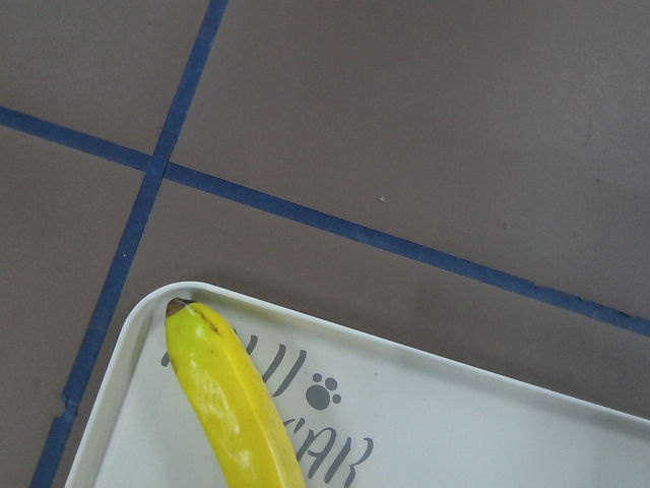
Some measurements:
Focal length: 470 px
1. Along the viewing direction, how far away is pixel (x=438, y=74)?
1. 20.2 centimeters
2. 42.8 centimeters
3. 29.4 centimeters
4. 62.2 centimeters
3
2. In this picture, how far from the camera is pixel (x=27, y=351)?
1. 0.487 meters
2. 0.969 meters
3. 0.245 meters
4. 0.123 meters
3
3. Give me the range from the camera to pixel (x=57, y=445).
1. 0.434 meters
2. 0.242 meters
2
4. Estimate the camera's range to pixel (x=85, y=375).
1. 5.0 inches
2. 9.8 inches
2
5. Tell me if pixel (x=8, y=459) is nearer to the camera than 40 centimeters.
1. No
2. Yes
2
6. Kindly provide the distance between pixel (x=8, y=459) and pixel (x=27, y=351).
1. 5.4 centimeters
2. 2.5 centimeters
1
